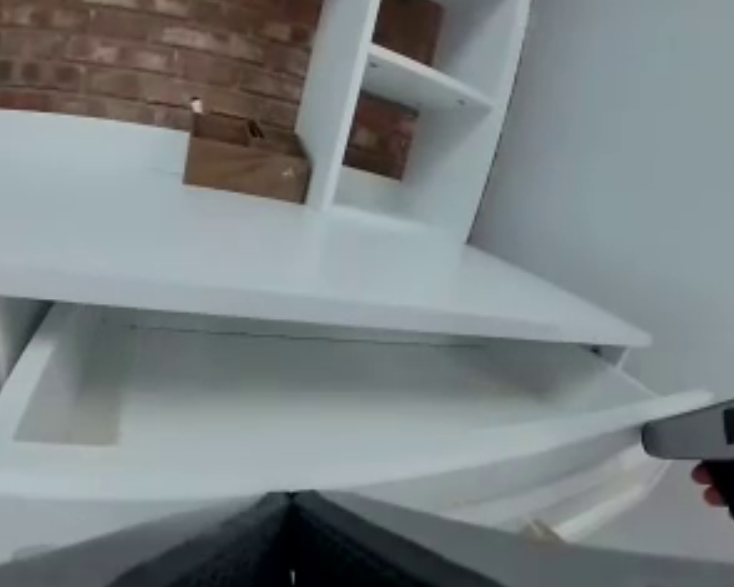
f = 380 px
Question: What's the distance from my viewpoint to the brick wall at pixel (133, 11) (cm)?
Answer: approximately 53.7 centimeters

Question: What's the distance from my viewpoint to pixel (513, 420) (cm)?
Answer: approximately 38.8 centimeters

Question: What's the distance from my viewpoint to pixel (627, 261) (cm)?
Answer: approximately 73.8 centimeters

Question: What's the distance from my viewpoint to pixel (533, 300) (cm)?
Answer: approximately 37.6 centimeters

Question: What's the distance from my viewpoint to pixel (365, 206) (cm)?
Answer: approximately 83.7 centimeters

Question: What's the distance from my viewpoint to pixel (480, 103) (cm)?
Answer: approximately 62.4 centimeters

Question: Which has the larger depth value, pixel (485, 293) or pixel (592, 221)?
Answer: pixel (592, 221)

